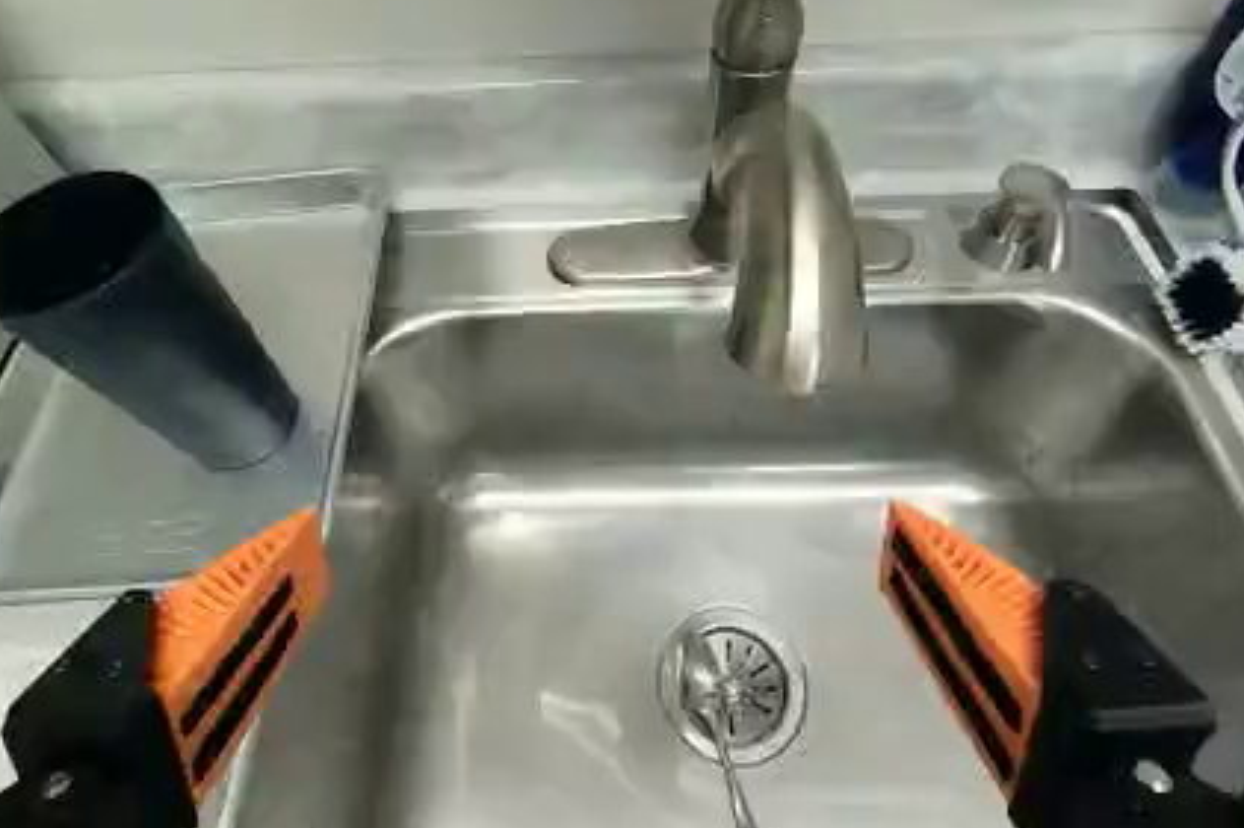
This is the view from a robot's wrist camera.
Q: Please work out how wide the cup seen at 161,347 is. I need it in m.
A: My estimate is 0.077 m.
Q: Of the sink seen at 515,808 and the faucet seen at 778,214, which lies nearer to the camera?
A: The nearer one is the faucet.
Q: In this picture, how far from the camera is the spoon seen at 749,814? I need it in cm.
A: That's 49.8 cm.
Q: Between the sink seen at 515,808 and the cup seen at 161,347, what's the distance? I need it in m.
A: ~0.395 m
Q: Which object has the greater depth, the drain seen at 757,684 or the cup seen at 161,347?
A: I think the drain.
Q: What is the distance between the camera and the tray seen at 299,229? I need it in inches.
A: 21.7 in.
